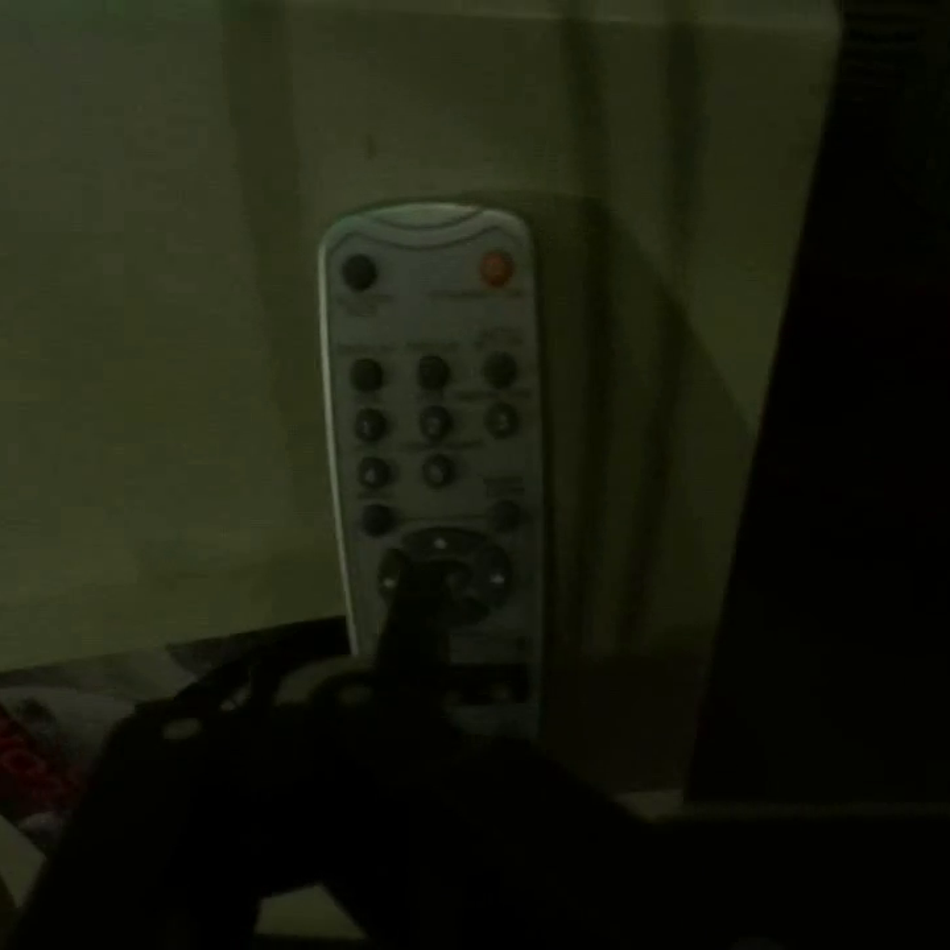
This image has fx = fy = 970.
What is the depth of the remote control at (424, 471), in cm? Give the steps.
Real span ≈ 4.8 cm
Opposite edges: (331, 477), (545, 465)
Span in the image = √((545 - 331)² + (477 - 465)²) = 214 px
Depth = focal length · real span / span in the image = 970 · 4.8 / 214 = 21.8 cm
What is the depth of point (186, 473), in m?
0.256
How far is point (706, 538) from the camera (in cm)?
25.9
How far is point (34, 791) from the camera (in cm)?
29.1
